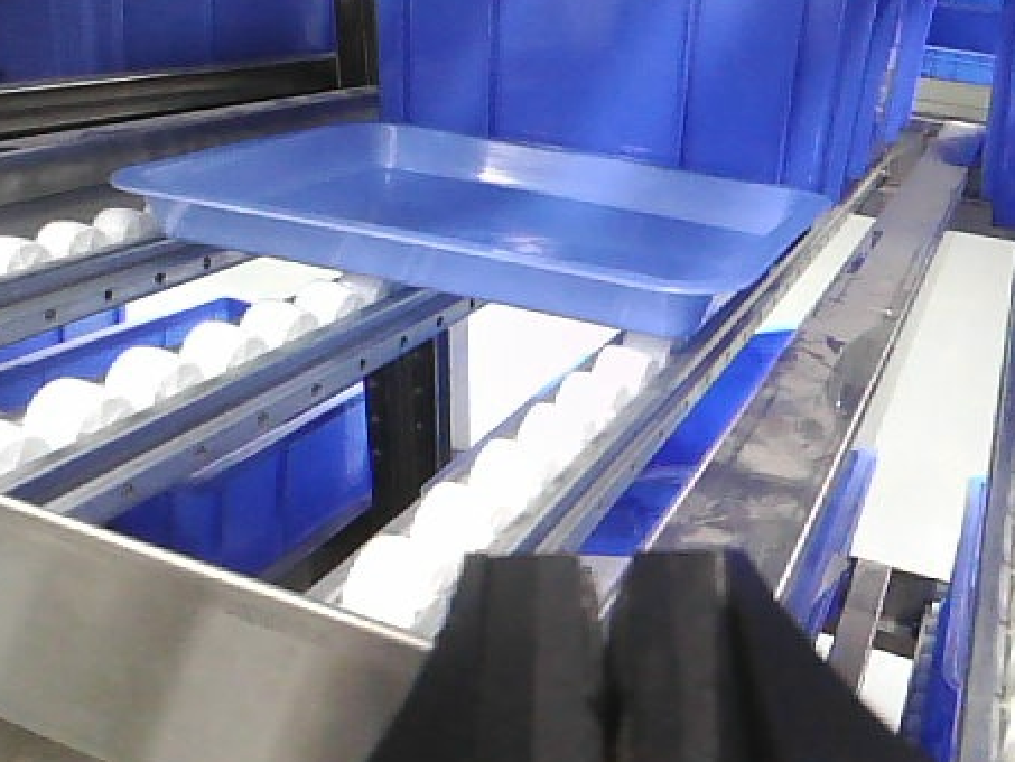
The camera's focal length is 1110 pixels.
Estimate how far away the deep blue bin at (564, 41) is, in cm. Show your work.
True size: about 32.4 cm
Edge pixels: (380, 23), (859, 70)
Apparent size = sqrt((859 - 380)^2 + (70 - 23)^2) = 481 px
Distance from the camera = focal length * true size / apparent size = 1110 * 32.4 / 481 = 74.8 cm
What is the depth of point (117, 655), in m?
0.28
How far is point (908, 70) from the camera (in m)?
0.85
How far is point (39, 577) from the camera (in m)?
0.28
